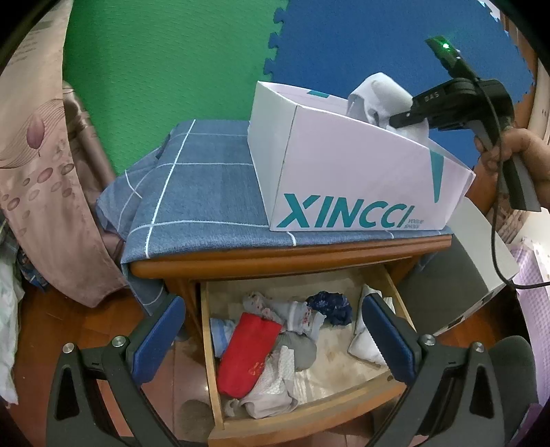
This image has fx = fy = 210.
What depth does the camera see the white underwear located at [376, 91] at? -> 0.205 meters.
Give me the range from the camera to the wooden cabinet located at [292, 256]. -> 0.193 meters.
How far apart, point to point, are the white underwear located at [376, 91] and the wooden cabinet located at [292, 256]? -> 0.236 meters.
pixel [251, 135] further from lens than the red garment located at [248, 354]
Write 1 for yes and 0 for no. -> 1
Looking at this photo, is pixel [153, 304] or pixel [163, 126] farther from where the picture was taken? -> Pixel [163, 126].
0.1 meters: is pixel [387, 212] farther than that from the camera? Write 1 for yes and 0 for no. -> 1
camera to pixel [155, 119] distance pls -> 0.441 meters.
